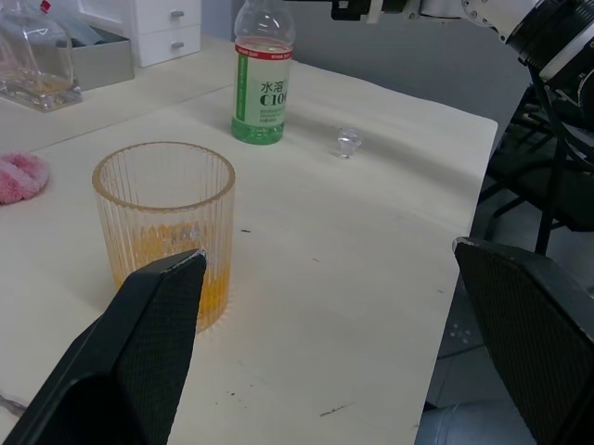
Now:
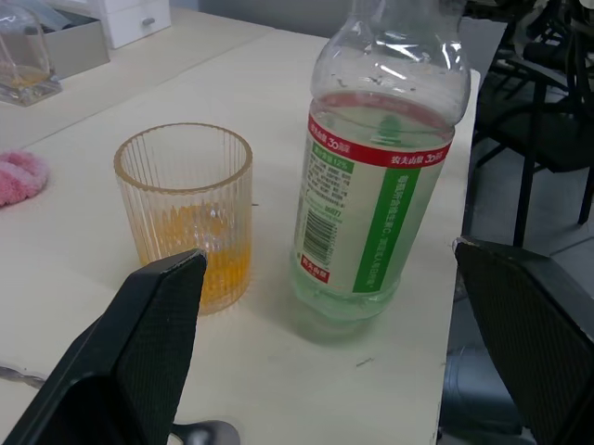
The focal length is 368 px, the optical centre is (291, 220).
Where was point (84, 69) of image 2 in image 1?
[108, 84]
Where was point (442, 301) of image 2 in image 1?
[428, 354]
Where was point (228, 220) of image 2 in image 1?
[204, 242]
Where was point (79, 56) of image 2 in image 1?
[105, 70]
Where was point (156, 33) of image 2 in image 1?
[184, 57]
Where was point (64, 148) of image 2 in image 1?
[71, 155]
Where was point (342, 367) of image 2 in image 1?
[309, 414]
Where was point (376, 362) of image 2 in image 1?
[347, 412]
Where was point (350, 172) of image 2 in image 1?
moved
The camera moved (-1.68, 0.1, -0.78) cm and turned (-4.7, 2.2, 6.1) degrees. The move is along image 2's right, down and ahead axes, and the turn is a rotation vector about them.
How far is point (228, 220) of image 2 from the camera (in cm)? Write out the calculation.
Match in image 1: (204, 242)
Lens distortion: small
Corrected for the turn = (204, 242) rotated by (4.7, -2.2, -6.1) degrees = (190, 222)
Disparity in x = 190 - 228 = -38 px
Pixels from centre = 190 - 291 = -101 px
Depth = (focal length * move right - pixels from centre * move ahead) / disparity = (368 * (-1.68) - (-101) * (-0.78)) / (-38) = (-618.24 - 78.78) / (-38) = -697.02 / (-38) = 18.3 cm
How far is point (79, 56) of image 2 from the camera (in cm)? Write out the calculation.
Match in image 1: (105, 70)
Lens distortion: small
Corrected for the turn = (105, 70) rotated by (4.7, -2.2, -6.1) degrees = (62, 53)
Disparity in x = 62 - 79 = -17 px
Pixels from centre = 62 - 291 = -229 px
Depth = (focal length * move right - pixels from centre * move ahead) / disparity = (368 * (-1.68) - (-229) * (-0.78)) / (-17) = (-618.24 - 178.62) / (-17) = -796.86 / (-17) = 46.9 cm
